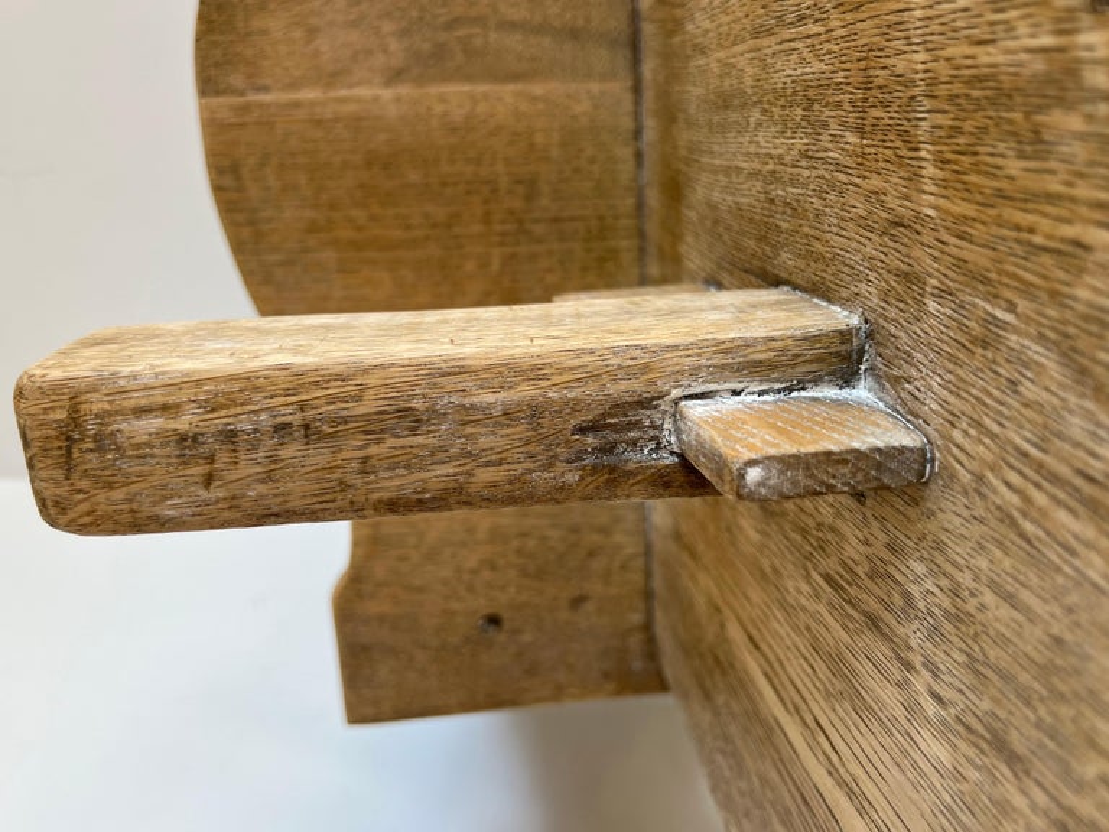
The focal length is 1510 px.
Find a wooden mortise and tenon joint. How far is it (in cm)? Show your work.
Pixel: (457, 412)
Endpoints: (23, 434), (919, 434)
Size in pixels = 919 - 23 = 896 px
True size ≈ 11.0 cm
Depth = focal length · true size / size in pixels = 1510 · 11.0 / 896 = 18.5 cm
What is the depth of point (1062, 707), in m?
0.162
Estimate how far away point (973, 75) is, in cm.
16.7
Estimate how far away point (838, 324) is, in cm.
19.1
